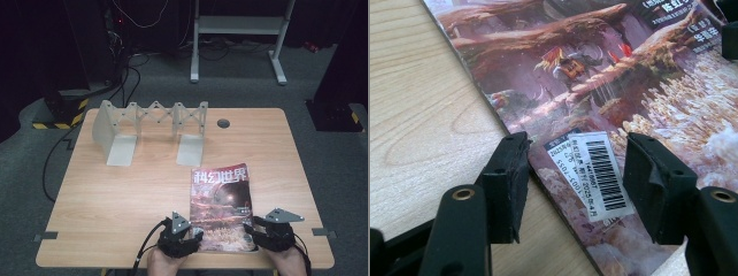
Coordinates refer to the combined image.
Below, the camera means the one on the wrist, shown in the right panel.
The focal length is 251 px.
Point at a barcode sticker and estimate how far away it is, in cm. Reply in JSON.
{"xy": [604, 175], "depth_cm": 9.8}
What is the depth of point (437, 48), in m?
0.14
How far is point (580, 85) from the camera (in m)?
0.12
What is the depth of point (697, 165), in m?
0.11
